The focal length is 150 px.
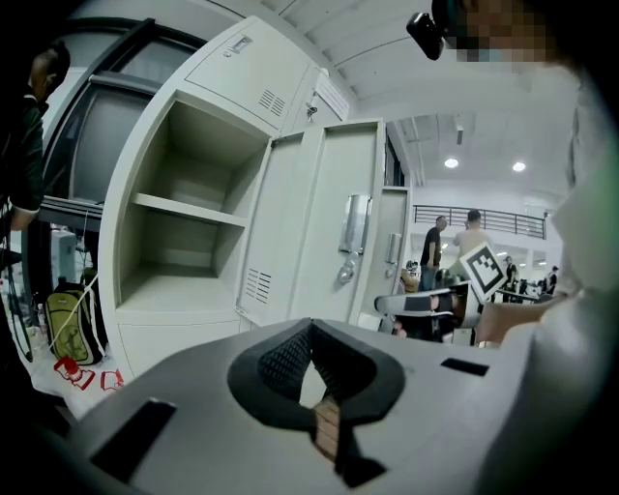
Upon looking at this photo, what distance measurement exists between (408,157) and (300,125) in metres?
6.189

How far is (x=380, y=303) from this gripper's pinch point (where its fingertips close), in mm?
132

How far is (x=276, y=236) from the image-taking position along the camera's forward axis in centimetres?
28.0

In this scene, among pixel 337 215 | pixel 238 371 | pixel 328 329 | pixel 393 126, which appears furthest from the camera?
pixel 393 126

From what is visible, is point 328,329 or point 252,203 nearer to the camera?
point 328,329

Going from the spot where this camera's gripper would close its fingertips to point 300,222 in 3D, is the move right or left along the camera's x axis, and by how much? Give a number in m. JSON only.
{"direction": "left", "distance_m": 0.026}

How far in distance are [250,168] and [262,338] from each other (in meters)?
0.485

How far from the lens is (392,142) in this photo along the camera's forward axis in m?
3.822

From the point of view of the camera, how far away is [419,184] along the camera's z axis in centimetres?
555.9

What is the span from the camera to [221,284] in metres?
0.430

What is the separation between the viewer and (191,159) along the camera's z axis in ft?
1.505

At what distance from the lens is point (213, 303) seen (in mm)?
298

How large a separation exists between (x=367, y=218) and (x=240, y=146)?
0.415m

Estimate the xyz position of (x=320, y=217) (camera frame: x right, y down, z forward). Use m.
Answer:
(0.016, -0.049, 0.238)

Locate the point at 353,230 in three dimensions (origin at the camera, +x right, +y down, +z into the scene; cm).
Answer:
(6.2, -2.4, 20.7)

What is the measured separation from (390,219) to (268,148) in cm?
40.9

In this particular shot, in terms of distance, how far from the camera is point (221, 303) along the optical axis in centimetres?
30.8

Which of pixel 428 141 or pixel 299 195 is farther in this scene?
pixel 428 141

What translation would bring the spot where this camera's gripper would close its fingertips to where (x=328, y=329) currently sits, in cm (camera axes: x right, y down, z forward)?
(0.4, 0.2, -2.0)

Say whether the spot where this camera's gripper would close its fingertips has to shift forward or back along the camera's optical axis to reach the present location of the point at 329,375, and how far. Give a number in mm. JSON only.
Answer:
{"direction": "back", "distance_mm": 33}

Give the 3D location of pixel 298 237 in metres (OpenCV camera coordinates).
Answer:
(-0.021, -0.016, 0.248)

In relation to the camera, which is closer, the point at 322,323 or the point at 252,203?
the point at 322,323

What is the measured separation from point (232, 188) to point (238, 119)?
0.323m

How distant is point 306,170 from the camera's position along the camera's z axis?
0.257m

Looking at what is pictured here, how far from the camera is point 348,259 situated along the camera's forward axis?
0.668 feet

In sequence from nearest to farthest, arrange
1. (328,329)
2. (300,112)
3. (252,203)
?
(328,329)
(252,203)
(300,112)

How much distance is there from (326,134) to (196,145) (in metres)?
0.434
